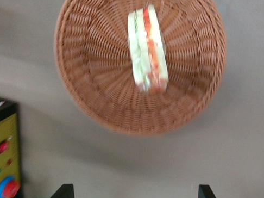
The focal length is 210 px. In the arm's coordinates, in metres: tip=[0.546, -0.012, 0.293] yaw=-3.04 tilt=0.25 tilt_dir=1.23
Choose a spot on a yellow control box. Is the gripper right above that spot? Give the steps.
Yellow control box: at (0, 160)
Spot straight below the gripper: (161, 92)
Error right in the image ≈ -0.350 m
Error up in the image ≈ -0.146 m
Image right, in the arm's axes = (cos(yaw), sin(yaw)) = (cos(-3.04), sin(-3.04)) = (-0.995, -0.101)
Image up, in the arm's axes = (-sin(yaw), cos(yaw)) = (0.101, -0.995)
Move = error right × image right + error up × image up = -0.350 × (-0.995, -0.101) + (-0.146) × (0.101, -0.995) = (0.334, 0.181) m
Goal = tip + move = (0.546, -0.012) + (0.334, 0.181) = (0.880, 0.169) m
Length of the move = √(0.334² + 0.181²) = 0.380 m
Lined up (within 0.02 m)? 0.380 ≥ 0.02, so no
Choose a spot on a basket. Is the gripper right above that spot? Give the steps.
Basket: at (86, 67)
Spot straight below the gripper: (161, 92)
Error right in the image ≈ -0.149 m
Error up in the image ≈ 0.047 m
Image right, in the arm's axes = (cos(yaw), sin(yaw)) = (cos(-3.04), sin(-3.04)) = (-0.995, -0.101)
Image up, in the arm's axes = (-sin(yaw), cos(yaw)) = (0.101, -0.995)
Move = error right × image right + error up × image up = -0.149 × (-0.995, -0.101) + 0.047 × (0.101, -0.995) = (0.153, -0.032) m
Goal = tip + move = (0.546, -0.012) + (0.153, -0.032) = (0.699, -0.044) m
Length of the move = √(0.153² + (-0.032)²) = 0.156 m
Lined up (within 0.02 m)? 0.156 ≥ 0.02, so no
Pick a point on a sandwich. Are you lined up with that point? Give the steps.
Sandwich: at (147, 49)
Spot straight below the gripper: (161, 92)
Error right in the image ≈ -0.016 m
Error up in the image ≈ 0.087 m
Image right, in the arm's axes = (cos(yaw), sin(yaw)) = (cos(-3.04), sin(-3.04)) = (-0.995, -0.101)
Image up, in the arm's axes = (-sin(yaw), cos(yaw)) = (0.101, -0.995)
Move = error right × image right + error up × image up = -0.016 × (-0.995, -0.101) + 0.087 × (0.101, -0.995) = (0.025, -0.085) m
Goal = tip + move = (0.546, -0.012) + (0.025, -0.085) = (0.571, -0.097) m
Length of the move = √(0.025² + (-0.085)²) = 0.089 m
Lined up (within 0.02 m)? 0.089 ≥ 0.02, so no
